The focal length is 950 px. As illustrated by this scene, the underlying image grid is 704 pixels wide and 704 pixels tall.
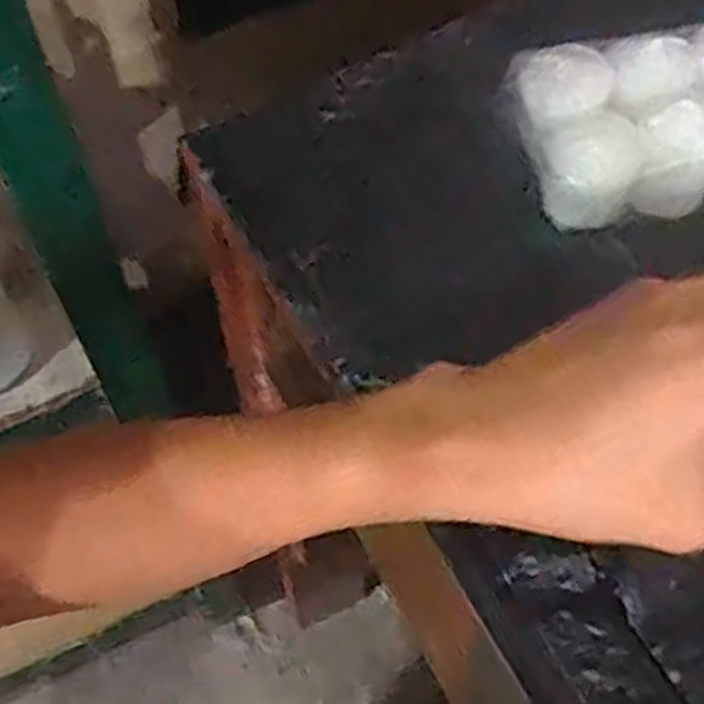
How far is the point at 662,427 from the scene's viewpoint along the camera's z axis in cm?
27.9

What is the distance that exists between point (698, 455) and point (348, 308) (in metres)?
0.322

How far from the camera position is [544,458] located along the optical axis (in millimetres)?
283

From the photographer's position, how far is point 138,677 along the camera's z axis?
1108 millimetres

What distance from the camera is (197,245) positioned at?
125.4cm

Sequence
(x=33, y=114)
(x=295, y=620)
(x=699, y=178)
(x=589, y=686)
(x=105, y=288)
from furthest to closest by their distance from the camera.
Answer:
1. (x=105, y=288)
2. (x=295, y=620)
3. (x=33, y=114)
4. (x=699, y=178)
5. (x=589, y=686)

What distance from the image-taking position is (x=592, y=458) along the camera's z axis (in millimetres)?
282

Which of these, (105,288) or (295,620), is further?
(105,288)

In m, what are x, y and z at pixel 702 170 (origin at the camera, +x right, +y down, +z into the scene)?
(0.144, -0.074, 0.405)

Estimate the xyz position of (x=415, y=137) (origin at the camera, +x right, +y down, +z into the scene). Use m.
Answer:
(0.033, -0.111, 0.507)

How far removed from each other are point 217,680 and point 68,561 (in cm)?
81.8

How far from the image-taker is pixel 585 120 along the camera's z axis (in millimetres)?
399

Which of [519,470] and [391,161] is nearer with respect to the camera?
[519,470]

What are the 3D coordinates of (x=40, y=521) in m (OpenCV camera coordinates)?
(-0.114, 0.062, 0.338)

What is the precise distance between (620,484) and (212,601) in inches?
36.30

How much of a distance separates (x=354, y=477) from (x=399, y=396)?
30 millimetres

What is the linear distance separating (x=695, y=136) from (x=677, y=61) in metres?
0.037

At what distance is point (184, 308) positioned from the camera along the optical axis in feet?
4.072

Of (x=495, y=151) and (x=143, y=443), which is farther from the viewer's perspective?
(x=495, y=151)

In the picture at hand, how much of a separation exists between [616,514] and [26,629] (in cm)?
75.6

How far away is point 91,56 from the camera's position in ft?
3.369

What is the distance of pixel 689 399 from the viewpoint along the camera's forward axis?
276 millimetres

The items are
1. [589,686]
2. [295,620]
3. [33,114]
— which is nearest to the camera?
[589,686]
